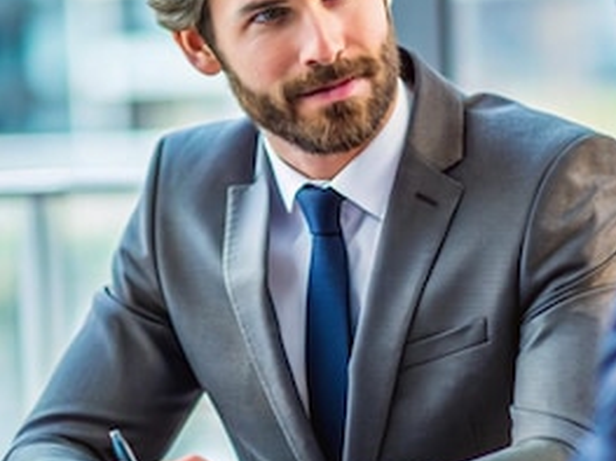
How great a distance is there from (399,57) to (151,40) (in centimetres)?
193

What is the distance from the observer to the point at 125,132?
470cm

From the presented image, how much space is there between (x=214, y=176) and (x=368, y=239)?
0.28m

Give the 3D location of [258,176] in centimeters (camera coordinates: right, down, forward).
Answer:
(-7, -7, 285)

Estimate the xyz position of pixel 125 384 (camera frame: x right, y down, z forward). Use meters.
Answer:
(-0.24, 0.20, 2.81)

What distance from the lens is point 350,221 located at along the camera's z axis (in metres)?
2.76

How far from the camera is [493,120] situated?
2773mm

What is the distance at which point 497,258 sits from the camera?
2624 millimetres

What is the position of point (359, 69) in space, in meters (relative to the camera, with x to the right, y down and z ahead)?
(0.07, -0.21, 2.73)

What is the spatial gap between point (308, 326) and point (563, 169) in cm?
38

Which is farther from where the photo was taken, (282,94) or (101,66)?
(101,66)

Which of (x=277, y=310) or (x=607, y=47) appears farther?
(x=607, y=47)

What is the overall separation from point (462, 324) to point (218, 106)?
2.24m

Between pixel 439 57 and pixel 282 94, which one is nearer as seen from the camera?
pixel 282 94

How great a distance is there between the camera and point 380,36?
2.75 metres

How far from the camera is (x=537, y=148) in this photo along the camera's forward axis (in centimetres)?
269

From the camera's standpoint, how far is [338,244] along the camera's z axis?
107 inches

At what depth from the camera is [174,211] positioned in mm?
2898

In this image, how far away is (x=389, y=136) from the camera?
108 inches

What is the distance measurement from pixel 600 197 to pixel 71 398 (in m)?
0.73

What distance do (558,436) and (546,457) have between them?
7cm
